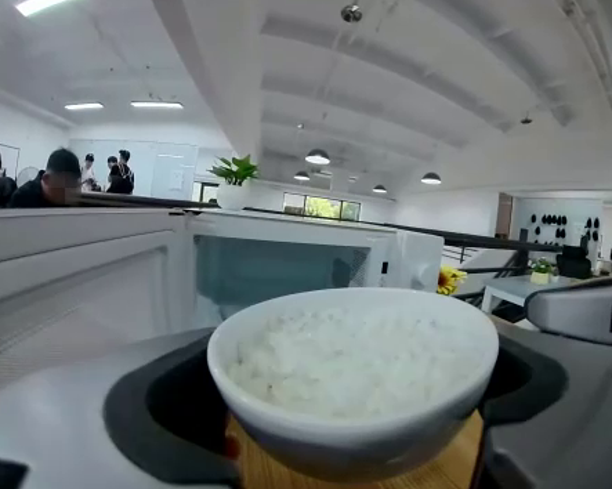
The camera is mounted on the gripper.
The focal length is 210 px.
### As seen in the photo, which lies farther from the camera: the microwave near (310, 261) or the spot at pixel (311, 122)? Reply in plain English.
Looking at the microwave near (310, 261) and the spot at pixel (311, 122), the one further back is the spot at pixel (311, 122).

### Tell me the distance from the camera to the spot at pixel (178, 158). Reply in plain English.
The camera is separated from the spot at pixel (178, 158) by 4.21 meters.

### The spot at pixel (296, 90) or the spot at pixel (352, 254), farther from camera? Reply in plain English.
Between the spot at pixel (296, 90) and the spot at pixel (352, 254), the more distant from the lens is the spot at pixel (296, 90).

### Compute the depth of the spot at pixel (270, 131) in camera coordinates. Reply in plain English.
The camera is separated from the spot at pixel (270, 131) by 5.15 meters.

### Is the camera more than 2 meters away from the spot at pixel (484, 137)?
Yep.

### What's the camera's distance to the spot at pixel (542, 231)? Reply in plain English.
Looking through the camera, the spot at pixel (542, 231) is about 3.40 meters away.

